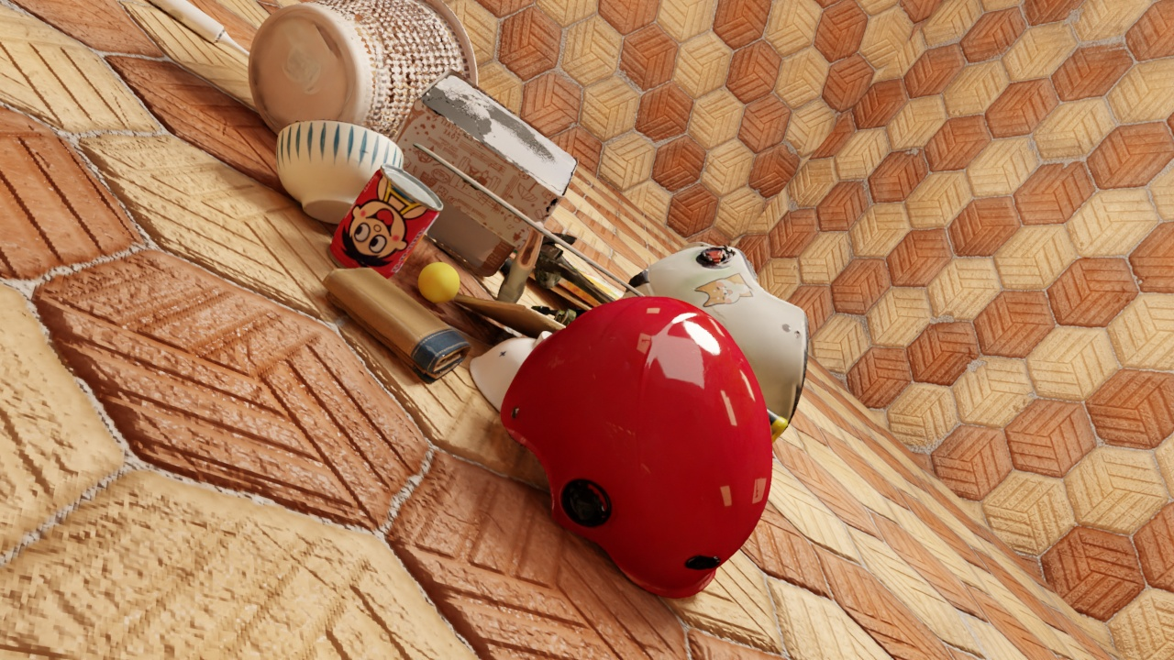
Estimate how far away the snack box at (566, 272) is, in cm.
115.5
